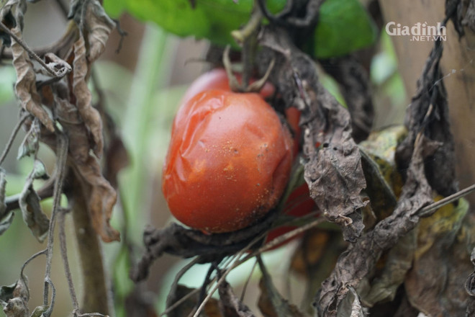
Input: depth of the thin twig near (55, 206)
Answer in metres. Answer in a sentence.
Output: The range from the camera to the thin twig near (55, 206) is 0.316 meters.
Input: For the log: distance between the curled dry leaf near (320, 134) and the ripe tomato fruit near (225, 161), in metres? Answer in a sentence.
Output: Taking depth into account, the curled dry leaf near (320, 134) and the ripe tomato fruit near (225, 161) are 0.047 meters apart.
Input: Depth estimate for the ripe tomato fruit near (225, 161), please. Answer in metres. Answer in a sentence.
Output: The ripe tomato fruit near (225, 161) sits 0.313 meters from the camera.
Input: Please tell me the depth of the curled dry leaf near (320, 134) as seen from the camera. Answer in metres. Answer in a sentence.
Output: Along the camera's viewing axis, the curled dry leaf near (320, 134) is 0.333 meters out.
Input: Which is further off, point (320, 189) or point (274, 48)? Answer in a sentence.
Output: From the camera's viewpoint, the farther of point (320, 189) and point (274, 48) is point (274, 48).
Input: Let me know the depth of point (458, 271). Answer in metres. Answer in a sentence.
Output: Point (458, 271) is at a depth of 0.328 meters.
Input: Distance of point (234, 203) from the lens, in metres? Answer in a sentence.
Output: From the viewpoint of this photo, point (234, 203) is 0.316 meters away.
